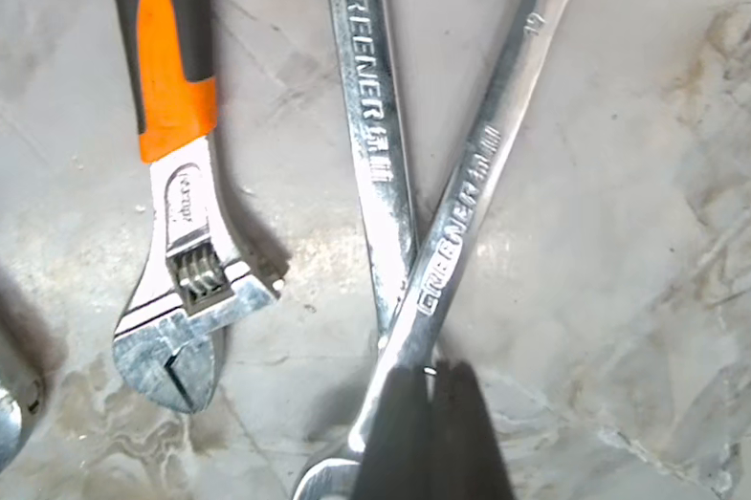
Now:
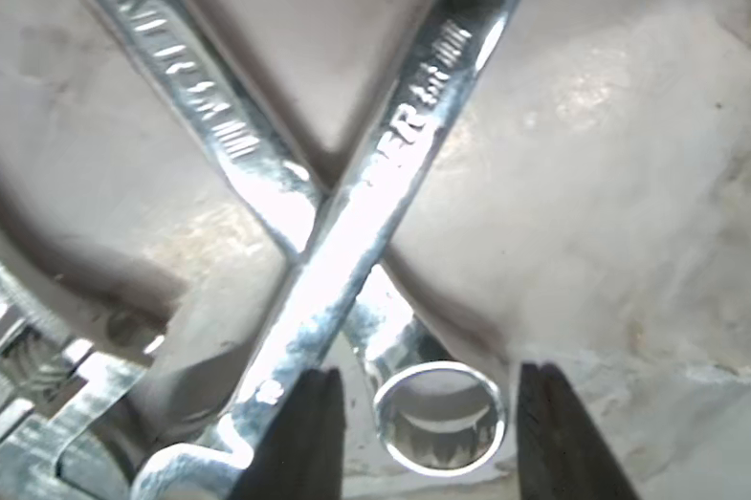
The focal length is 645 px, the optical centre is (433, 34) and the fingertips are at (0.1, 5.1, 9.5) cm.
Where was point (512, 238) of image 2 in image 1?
[524, 294]
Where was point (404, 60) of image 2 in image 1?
[465, 146]
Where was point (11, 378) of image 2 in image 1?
[173, 277]
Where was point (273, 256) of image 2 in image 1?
[364, 253]
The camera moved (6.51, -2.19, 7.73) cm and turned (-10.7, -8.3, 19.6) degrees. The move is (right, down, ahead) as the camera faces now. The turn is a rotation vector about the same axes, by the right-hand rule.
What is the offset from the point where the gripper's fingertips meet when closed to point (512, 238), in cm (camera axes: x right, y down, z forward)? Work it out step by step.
Match in image 1: (524, 294)
Lens distortion: small
Without the rotation = (524, 294) rotated by (10.7, 8.3, -19.6) degrees = (675, 112)
Parallax in x = 675 - 512 = 163 px
Pixels from centre = 675 - 433 = 242 px
Depth = (focal length * move right - pixels from centre * move ahead) / parallax = (645 * 6.51 - 242 * 7.73) / 163 = (4198.95 - 1870.66) / 163 = 2328.29 / 163 = 14.3 cm
Right of the camera ≈ 1.8 cm
Down from the camera ≈ 4.2 cm
From the fingertips = (right, down, depth) - fingertips = (1.8, 4.2, 14.3) - (0.1, 5.1, 9.5) = (1.7, -0.9, 4.8) cm
Is that point where the fingertips would close? no
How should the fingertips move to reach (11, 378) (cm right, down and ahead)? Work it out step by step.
Match in image 1: (173, 277)
Lens distortion: small
Without the rotation = (173, 277) rotated by (10.7, 8.3, -19.6) degrees = (353, 193)
Parallax in x = 353 - 11 = 342 px
Pixels from centre = 353 - 433 = -80 px
Depth = (focal length * move right - pixels from centre * move ahead) / parallax = (645 * 6.51 - (-80) * 7.73) / 342 = (4198.95 - (-618.4)) / 342 = 4817.35 / 342 = 14.1 cm
Right of the camera ≈ -9.3 cm
Down from the camera ≈ 7.0 cm
From the fingertips = (right, down, depth) - fingertips = (-9.3, 7.0, 14.1) - (0.1, 5.1, 9.5) = (-9.4, 1.9, 4.6) cm
Is that point where the fingertips would close? no
